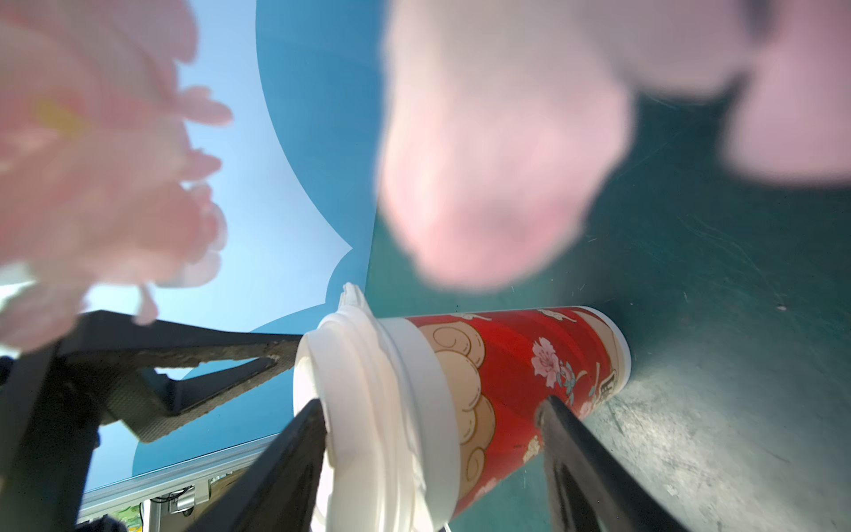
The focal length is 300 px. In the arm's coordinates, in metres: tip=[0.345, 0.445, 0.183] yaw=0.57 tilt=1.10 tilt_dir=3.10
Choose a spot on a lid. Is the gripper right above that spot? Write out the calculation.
Lid: pixel (364, 415)
Spot straight below the gripper: (425, 427)
Gap right in the picture ≈ -0.004 m
Gap up in the picture ≈ 0.006 m
Picture right, in the arm's axes = (cos(yaw), sin(yaw)) = (cos(0.57), sin(0.57)) = (0.842, 0.540)
Picture up, in the arm's axes = (-sin(yaw), cos(yaw)) = (-0.540, 0.842)
Move = gap right × picture right + gap up × picture up = -0.004 × (0.842, 0.540) + 0.006 × (-0.540, 0.842) = (-0.007, 0.003) m
Goal = tip + move = (0.345, 0.445) + (-0.007, 0.003) = (0.338, 0.448) m
Length of the move = √((-0.007)² + 0.003²) = 0.008 m
Lined up (within 0.02 m)? 0.008 < 0.02, so yes
